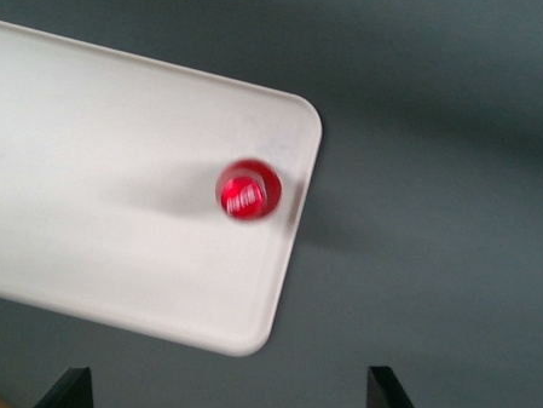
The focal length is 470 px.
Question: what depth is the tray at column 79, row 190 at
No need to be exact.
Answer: about 47 centimetres

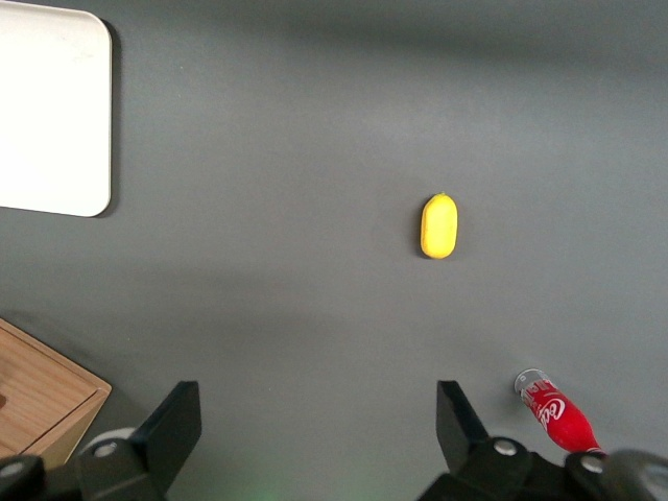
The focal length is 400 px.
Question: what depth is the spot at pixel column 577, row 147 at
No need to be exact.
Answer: about 55 centimetres

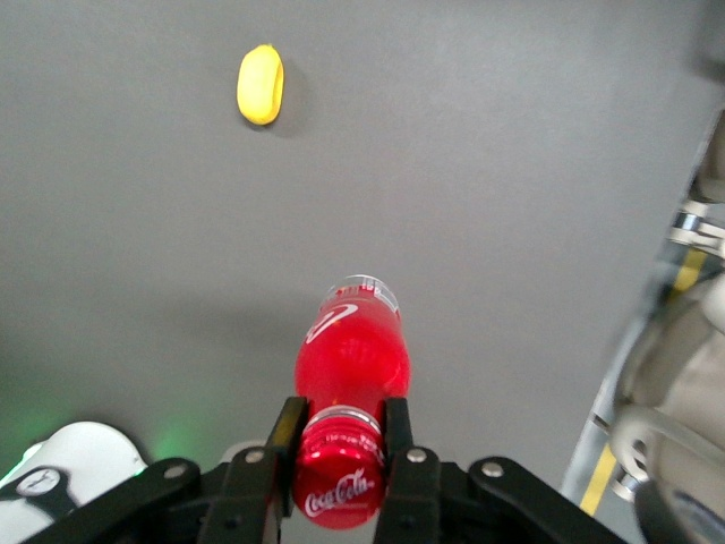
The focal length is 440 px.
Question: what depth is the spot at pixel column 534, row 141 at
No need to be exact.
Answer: about 55 centimetres

